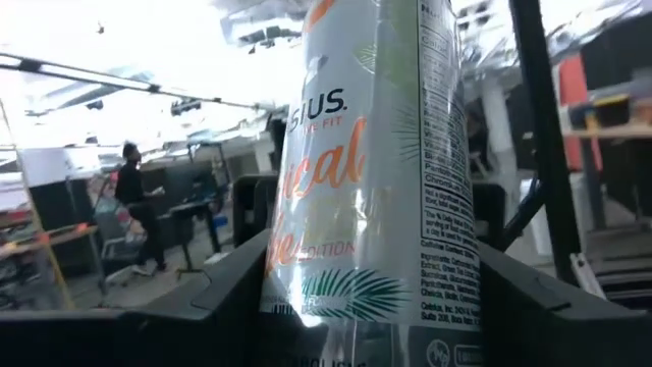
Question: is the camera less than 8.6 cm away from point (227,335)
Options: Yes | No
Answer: Yes

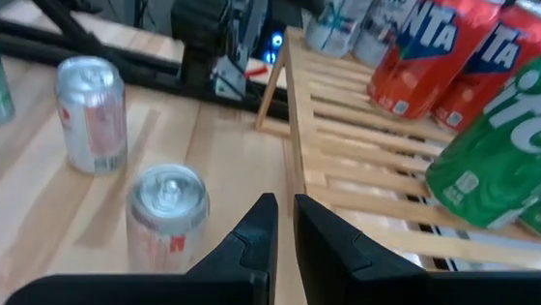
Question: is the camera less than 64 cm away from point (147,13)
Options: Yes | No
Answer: No

